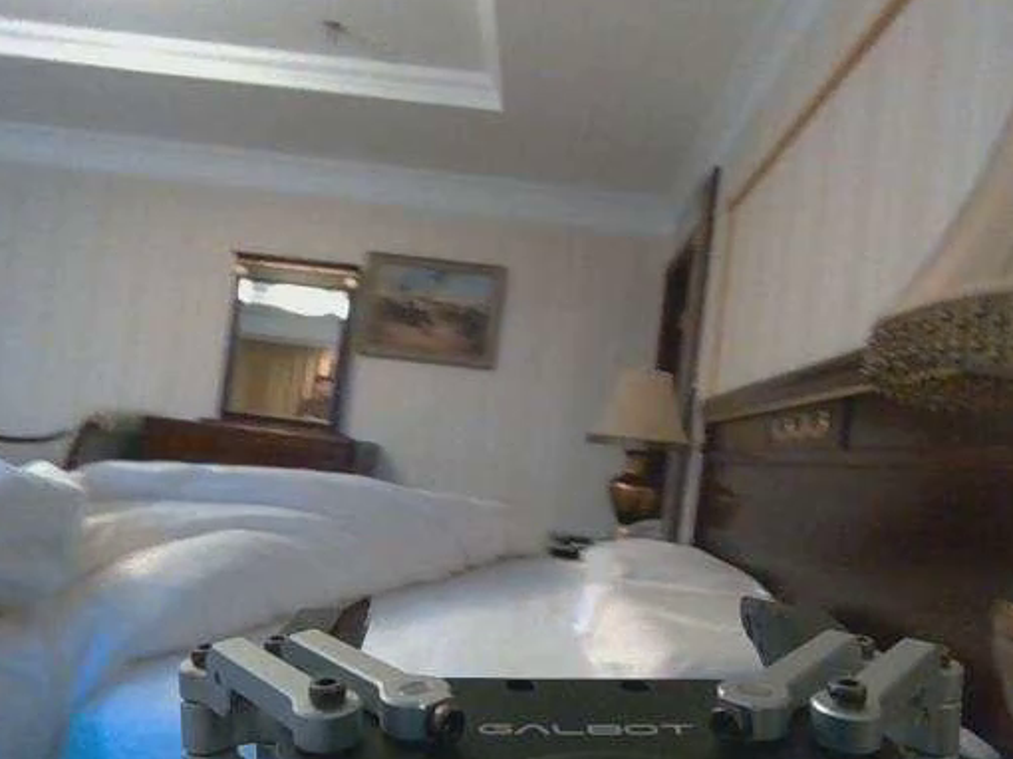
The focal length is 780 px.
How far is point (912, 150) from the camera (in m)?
1.470
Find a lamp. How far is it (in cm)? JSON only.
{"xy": [642, 418], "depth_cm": 304.1}
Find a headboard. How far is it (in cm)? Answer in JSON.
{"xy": [890, 515], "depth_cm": 128.4}
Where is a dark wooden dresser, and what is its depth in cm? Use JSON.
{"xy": [197, 442], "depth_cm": 396.8}
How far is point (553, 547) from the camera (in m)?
2.744
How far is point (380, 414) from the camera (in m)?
4.444
